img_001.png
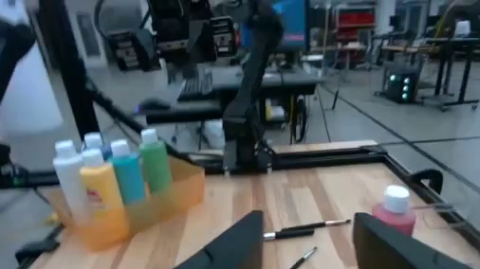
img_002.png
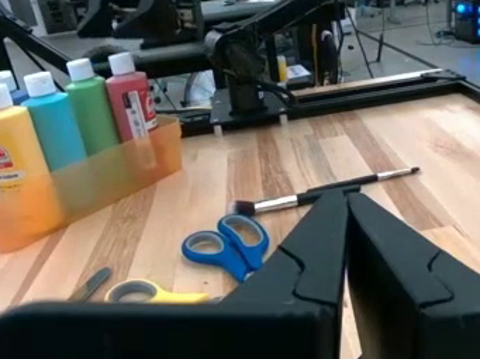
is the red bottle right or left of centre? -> Left
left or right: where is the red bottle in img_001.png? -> Right
